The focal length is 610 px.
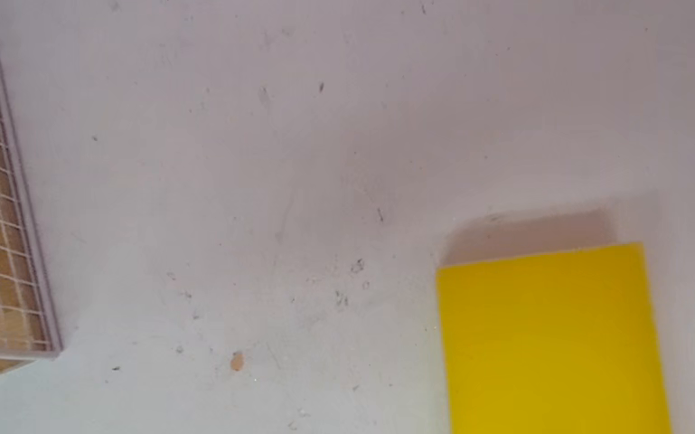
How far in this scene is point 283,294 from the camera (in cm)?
25.5

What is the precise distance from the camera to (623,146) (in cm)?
25.2

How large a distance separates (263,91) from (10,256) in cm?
13.1

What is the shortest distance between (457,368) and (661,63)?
139 millimetres

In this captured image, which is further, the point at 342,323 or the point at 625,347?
the point at 342,323

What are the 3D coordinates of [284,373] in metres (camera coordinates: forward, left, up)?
(0.247, 0.027, -0.062)

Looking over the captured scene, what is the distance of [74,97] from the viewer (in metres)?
0.289

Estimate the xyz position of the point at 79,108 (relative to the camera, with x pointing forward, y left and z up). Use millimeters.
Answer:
(288, 127, 46)

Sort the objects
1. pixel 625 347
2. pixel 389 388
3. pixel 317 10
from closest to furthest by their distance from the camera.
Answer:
pixel 625 347, pixel 389 388, pixel 317 10

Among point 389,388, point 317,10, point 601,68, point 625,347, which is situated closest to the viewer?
point 625,347

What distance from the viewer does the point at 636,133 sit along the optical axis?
0.253m

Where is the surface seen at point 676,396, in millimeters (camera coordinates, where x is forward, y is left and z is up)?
(228, -121, -64)

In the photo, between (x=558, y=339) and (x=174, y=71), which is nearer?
(x=558, y=339)

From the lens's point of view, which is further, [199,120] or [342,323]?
[199,120]

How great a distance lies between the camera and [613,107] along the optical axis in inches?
10.09

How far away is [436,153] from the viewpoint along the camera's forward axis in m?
0.261

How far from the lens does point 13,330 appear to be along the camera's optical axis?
252mm

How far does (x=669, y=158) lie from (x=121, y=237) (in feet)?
0.747

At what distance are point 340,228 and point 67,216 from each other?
127 mm

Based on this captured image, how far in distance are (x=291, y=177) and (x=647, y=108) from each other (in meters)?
0.143

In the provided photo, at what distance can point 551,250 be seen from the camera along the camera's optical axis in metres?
0.246

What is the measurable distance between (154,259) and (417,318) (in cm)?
11.8

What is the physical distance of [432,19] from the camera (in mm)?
275
